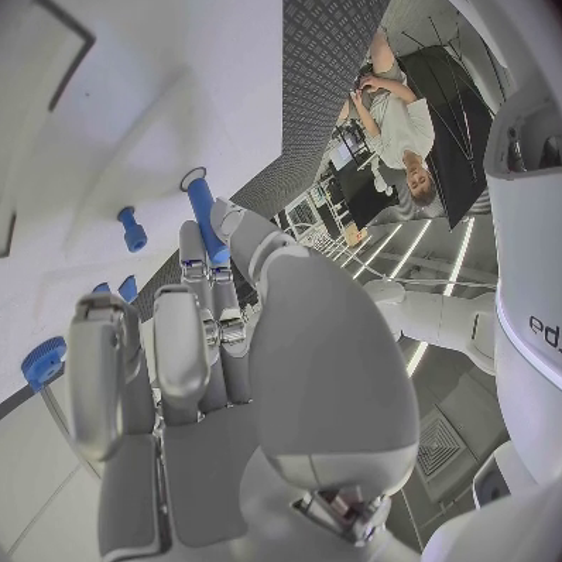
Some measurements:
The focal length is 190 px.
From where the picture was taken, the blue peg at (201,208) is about 5 in away.
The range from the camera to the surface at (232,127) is 4 in.
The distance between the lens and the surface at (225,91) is 3 in.
